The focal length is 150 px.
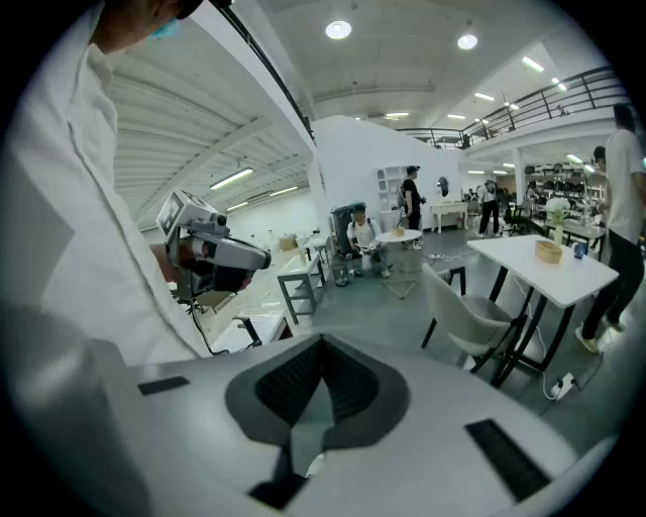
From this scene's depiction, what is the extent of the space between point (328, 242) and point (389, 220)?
1.636 m

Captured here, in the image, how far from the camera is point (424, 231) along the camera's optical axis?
11.258 ft

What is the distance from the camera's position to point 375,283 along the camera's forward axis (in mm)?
1944

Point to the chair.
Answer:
(465, 307)

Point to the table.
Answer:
(539, 264)

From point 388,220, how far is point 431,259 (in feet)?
5.210

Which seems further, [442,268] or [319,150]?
[319,150]

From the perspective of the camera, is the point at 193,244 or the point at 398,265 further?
the point at 398,265

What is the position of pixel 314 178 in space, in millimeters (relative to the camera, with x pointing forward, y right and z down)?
(2923, -213, -1611)

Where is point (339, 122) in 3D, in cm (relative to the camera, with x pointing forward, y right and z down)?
(304.8, 36.8, -332.1)

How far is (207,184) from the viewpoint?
278.9 cm

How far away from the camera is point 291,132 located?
1.845 m

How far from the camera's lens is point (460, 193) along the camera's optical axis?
298.7 cm

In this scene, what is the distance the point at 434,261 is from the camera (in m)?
2.079

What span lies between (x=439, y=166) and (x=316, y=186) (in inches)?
123.69

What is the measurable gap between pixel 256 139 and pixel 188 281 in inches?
110.80

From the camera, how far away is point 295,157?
317.8cm

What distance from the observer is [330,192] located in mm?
3592

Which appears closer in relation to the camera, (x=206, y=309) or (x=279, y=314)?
(x=279, y=314)
